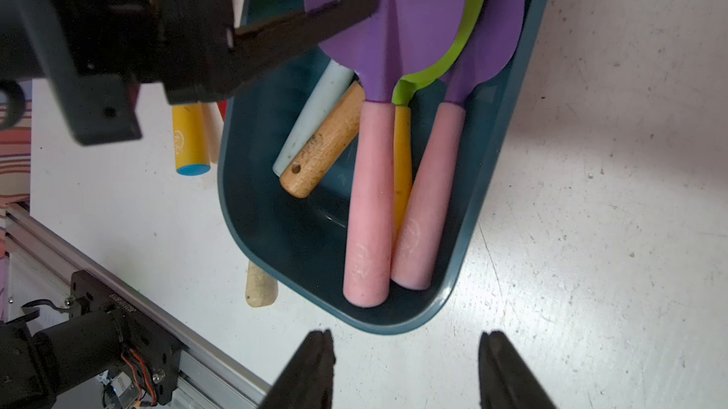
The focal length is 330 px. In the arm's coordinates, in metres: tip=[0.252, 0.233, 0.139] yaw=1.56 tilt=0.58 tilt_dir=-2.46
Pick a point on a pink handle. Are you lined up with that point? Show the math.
Pink handle: pixel (371, 202)
Spot straight below the gripper: (493, 240)
Offset right in the image ≈ -0.055 m
Offset up in the image ≈ 0.027 m
Image right, in the arm's axes = (cos(yaw), sin(yaw)) = (cos(1.56), sin(1.56)) = (0.011, 1.000)
Image up, in the arm's axes = (-sin(yaw), cos(yaw)) = (-1.000, 0.011)
Move = offset right × image right + offset up × image up = -0.055 × (0.011, 1.000) + 0.027 × (-1.000, 0.011) = (-0.028, -0.055) m
Goal = tip + move = (0.252, 0.233) + (-0.028, -0.055) = (0.224, 0.178) m
Length of the move = √((-0.028)² + (-0.055)²) = 0.062 m
Lined up (within 0.02 m)? 0.062 ≥ 0.02, so no
